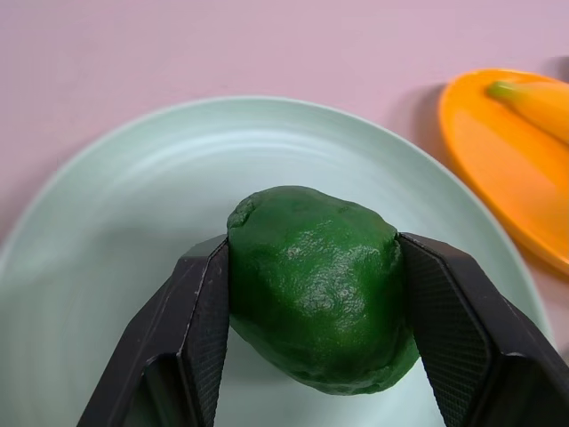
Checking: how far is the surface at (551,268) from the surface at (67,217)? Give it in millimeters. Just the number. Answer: 227
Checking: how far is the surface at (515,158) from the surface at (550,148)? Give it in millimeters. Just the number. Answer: 37
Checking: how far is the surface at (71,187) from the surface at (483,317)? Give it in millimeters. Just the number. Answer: 153
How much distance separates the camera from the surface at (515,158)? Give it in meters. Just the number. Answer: 0.232
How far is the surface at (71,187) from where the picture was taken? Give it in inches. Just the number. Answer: 5.7
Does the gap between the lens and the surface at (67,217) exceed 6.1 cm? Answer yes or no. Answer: Yes
